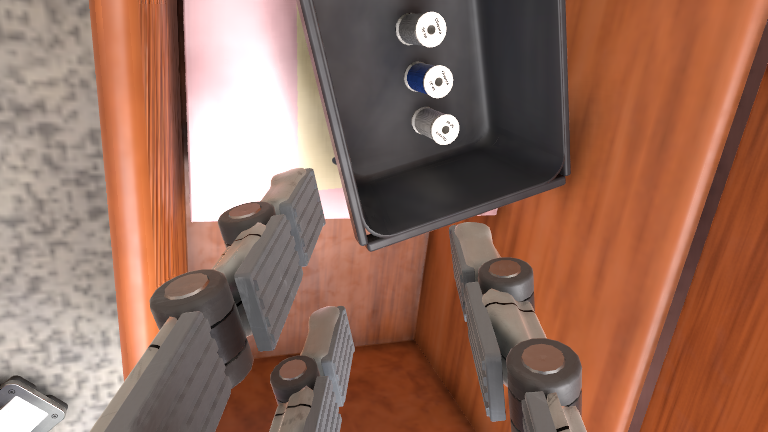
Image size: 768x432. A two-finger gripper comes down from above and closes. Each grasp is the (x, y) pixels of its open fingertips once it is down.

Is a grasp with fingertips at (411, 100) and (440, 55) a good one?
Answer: Yes

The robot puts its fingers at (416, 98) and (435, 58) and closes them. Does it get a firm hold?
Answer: Yes

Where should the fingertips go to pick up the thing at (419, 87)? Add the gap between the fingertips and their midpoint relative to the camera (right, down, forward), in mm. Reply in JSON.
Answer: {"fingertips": [[418, 103], [432, 51]], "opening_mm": 49, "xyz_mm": [40, -132, 466]}

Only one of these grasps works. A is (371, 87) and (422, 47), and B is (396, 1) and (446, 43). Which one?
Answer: B

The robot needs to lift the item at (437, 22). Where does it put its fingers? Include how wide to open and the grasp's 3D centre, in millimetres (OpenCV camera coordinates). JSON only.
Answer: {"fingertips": [[391, 48], [442, 7]], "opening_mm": 60, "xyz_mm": [30, -172, 447]}

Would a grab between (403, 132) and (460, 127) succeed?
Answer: Yes

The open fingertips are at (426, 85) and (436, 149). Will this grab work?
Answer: No

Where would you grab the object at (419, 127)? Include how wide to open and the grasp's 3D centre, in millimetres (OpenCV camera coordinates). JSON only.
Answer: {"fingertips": [[409, 138], [457, 116]], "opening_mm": 55, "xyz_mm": [50, -88, 487]}

